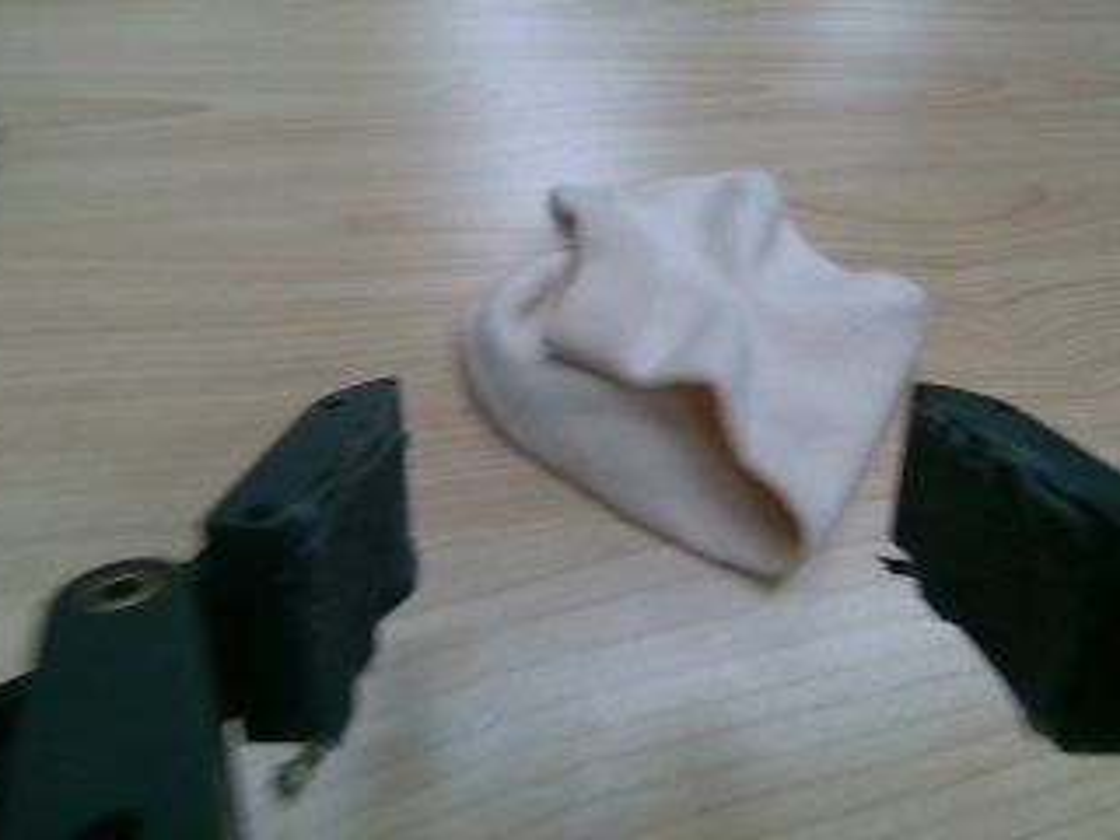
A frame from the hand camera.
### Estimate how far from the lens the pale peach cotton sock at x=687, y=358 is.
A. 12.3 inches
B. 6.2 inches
B. 6.2 inches

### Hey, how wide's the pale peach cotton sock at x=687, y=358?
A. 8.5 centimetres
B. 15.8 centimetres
A. 8.5 centimetres

